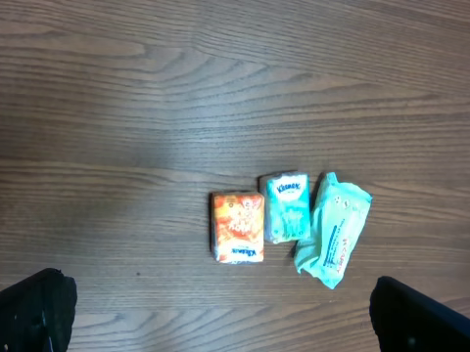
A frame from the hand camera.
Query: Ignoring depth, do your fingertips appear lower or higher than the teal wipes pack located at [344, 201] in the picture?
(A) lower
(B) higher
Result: A
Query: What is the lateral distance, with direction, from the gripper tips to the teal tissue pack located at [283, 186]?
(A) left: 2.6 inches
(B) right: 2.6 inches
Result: B
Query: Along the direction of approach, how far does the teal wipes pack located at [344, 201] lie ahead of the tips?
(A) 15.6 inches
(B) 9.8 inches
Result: B
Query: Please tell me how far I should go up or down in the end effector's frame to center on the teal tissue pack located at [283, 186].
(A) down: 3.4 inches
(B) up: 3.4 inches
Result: A
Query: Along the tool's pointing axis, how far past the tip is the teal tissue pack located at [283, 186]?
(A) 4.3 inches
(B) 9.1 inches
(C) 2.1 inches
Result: B
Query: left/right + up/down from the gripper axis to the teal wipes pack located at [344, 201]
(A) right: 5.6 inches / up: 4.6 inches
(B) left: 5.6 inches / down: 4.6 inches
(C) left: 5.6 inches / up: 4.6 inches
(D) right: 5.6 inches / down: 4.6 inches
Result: D
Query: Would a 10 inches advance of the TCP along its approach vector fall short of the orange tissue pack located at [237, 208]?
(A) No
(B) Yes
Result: A
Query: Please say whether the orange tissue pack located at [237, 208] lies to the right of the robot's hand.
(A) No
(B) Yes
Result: B
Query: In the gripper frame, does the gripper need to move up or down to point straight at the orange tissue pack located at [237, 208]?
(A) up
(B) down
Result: B
